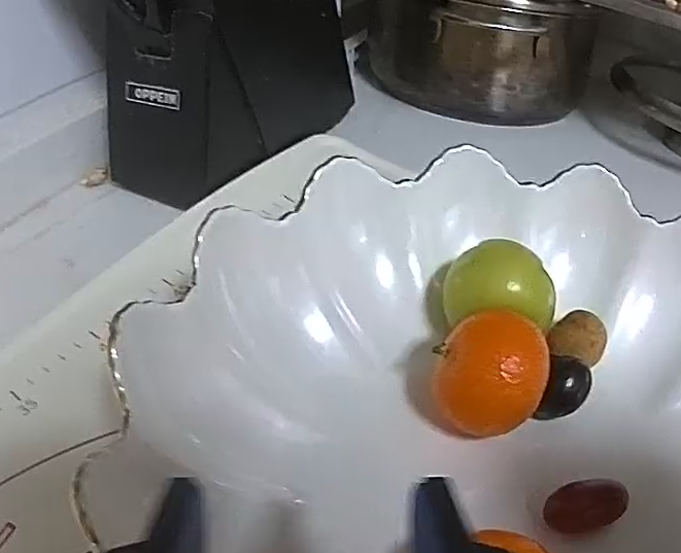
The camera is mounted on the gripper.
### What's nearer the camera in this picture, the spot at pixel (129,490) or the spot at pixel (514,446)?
The spot at pixel (129,490).

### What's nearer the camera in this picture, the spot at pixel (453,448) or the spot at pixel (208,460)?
The spot at pixel (208,460).

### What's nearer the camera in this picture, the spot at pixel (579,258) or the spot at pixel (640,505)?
The spot at pixel (640,505).

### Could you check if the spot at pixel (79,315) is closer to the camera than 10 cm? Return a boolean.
False

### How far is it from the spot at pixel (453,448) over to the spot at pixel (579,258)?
approx 11 cm

